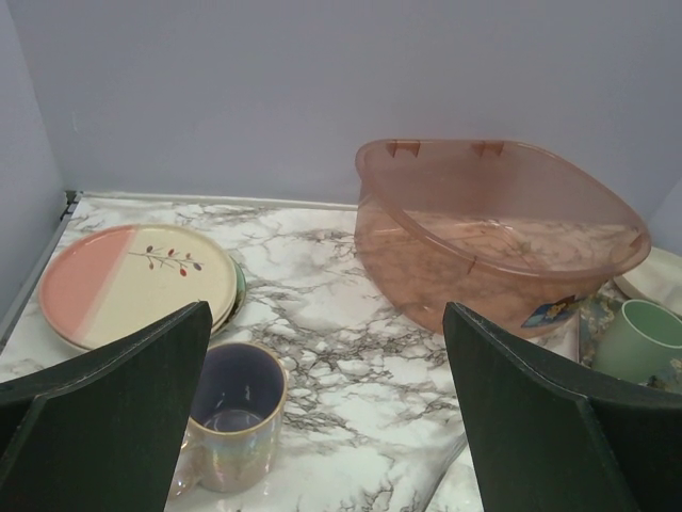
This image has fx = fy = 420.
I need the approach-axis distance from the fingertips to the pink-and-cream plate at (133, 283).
about 8.4 in

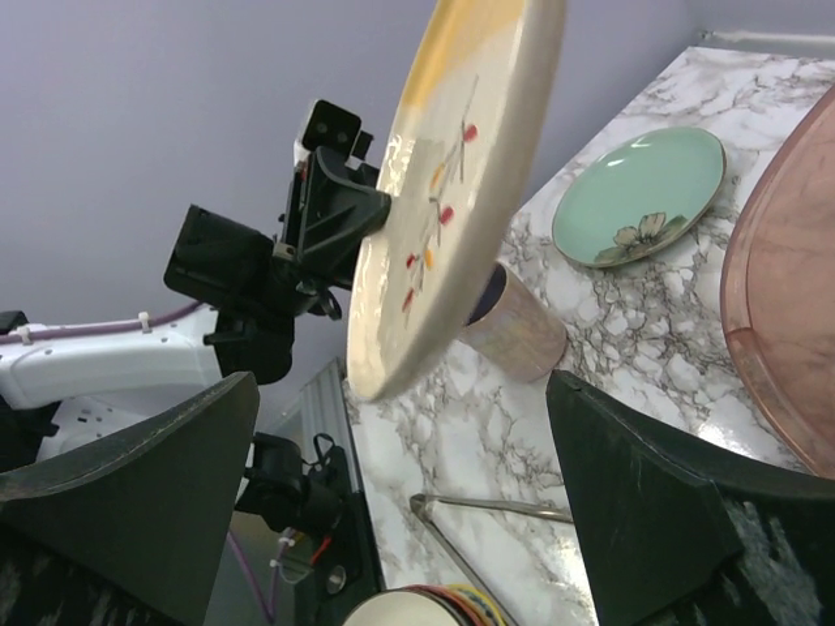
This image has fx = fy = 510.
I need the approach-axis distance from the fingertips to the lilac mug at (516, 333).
about 9.0 in

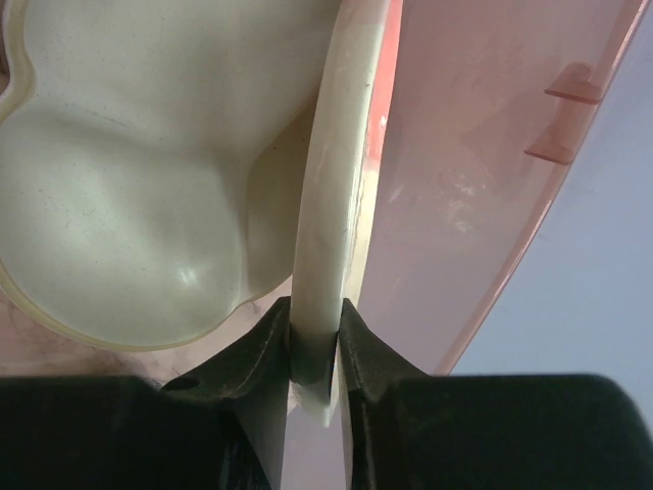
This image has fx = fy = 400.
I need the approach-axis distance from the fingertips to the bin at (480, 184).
about 5.0 in

